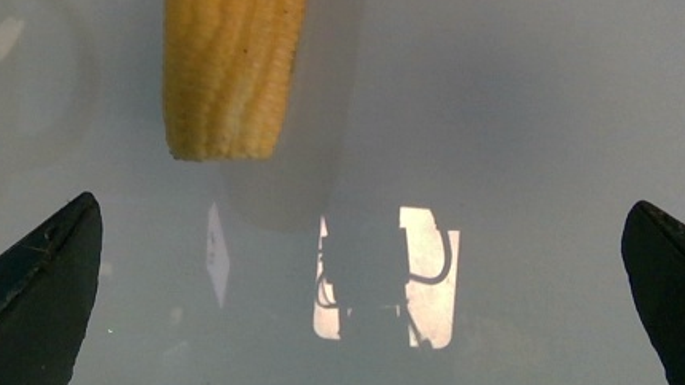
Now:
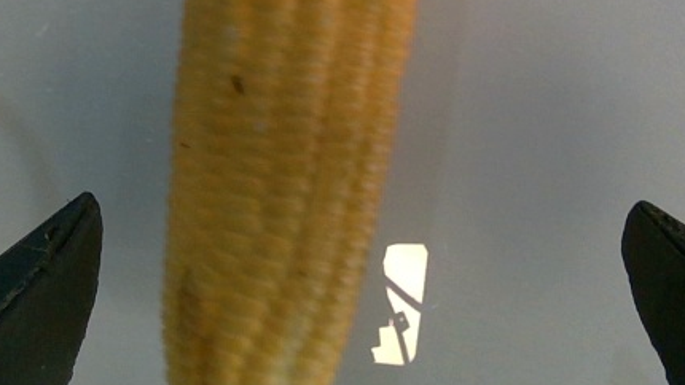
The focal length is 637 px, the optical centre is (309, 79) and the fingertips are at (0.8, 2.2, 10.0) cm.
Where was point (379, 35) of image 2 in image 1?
out of view
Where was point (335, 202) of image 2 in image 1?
[266, 6]
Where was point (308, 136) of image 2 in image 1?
out of view
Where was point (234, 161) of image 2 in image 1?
out of view
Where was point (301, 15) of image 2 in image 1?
out of view
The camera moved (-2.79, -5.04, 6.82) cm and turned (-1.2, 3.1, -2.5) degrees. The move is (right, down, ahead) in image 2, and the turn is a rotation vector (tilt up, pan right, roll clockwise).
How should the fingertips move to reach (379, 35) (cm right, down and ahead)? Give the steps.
In image 1: out of view, so can't triangulate
Estimated depth ≈ 12.7 cm
Right of the camera = (x - centre x) · depth / focal length = (379 - 309) · 12.7 / 637 = 1.4 cm
Down from the camera = (y - centre y) · depth / focal length = (35 - 79) · 12.7 / 637 = -0.9 cm
From the fingertips = (right, down, depth) - fingertips = (1.4, -0.9, 12.7) - (0.8, 2.2, 10.0) = (0.6, -3.1, 2.7) cm
If I closed now, would that point be between the fingertips? no
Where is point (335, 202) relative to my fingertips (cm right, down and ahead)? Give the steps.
In image 1: (266, 6)
Lens distortion: small
With the camera's turn undone = (266, 6) rotated by (1.2, -3.1, 2.5) degrees = (235, -11)
Disparity in y = -11 - 202 = -213 px
Pixels from centre = -11 - 79 = -90 px
Depth = (focal length · move down - pixels from centre · move ahead) / disparity = (637 · (-5.04) - (-90) · 6.82) / (-213) = (-3210.48 - (-613.8)) / (-213) = -2596.68 / (-213) = 12.2 cm
Right of the camera = (x - centre x) · depth / focal length = (335 - 309) · 12.2 / 637 = 0.5 cm
Down from the camera = (y - centre y) · depth / focal length = (202 - 79) · 12.2 / 637 = 2.4 cm
From the fingertips = (right, down, depth) - fingertips = (0.5, 2.4, 12.2) - (0.8, 2.2, 10.0) = (-0.3, 0.2, 2.2) cm
If I closed now, would that point be between the fingertips? no
